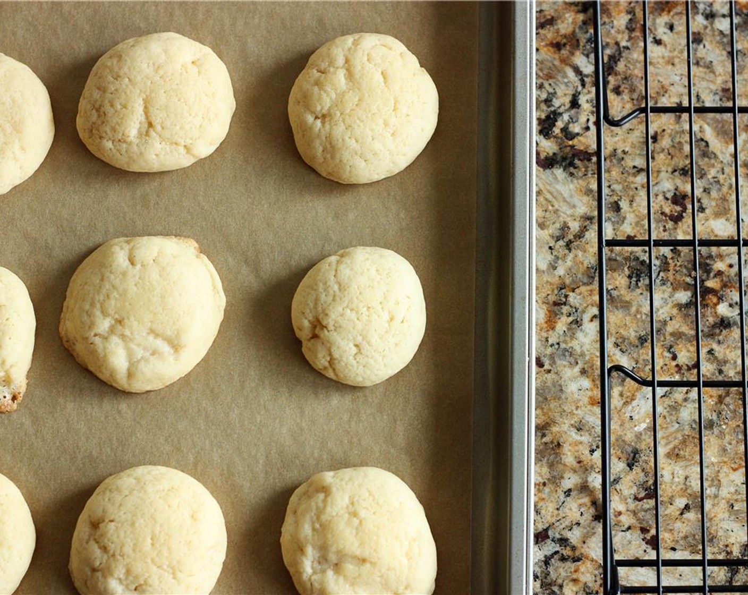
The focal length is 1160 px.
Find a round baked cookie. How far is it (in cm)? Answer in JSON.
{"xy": [142, 311], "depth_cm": 38.8}
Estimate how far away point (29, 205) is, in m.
0.400
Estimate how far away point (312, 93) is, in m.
0.398
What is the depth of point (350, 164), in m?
0.396
